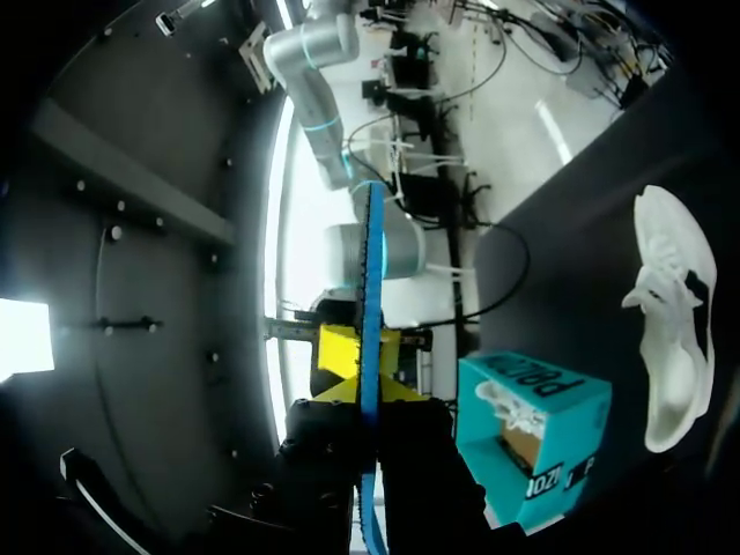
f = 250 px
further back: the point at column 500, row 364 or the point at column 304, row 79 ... The point at column 500, row 364.
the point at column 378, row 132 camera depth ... 3.3 meters.
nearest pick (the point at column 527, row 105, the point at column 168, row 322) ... The point at column 527, row 105.
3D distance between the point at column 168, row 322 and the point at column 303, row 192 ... 2.5 meters.
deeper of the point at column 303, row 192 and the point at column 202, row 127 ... The point at column 303, row 192.
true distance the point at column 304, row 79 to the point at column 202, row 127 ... 3.2 meters.
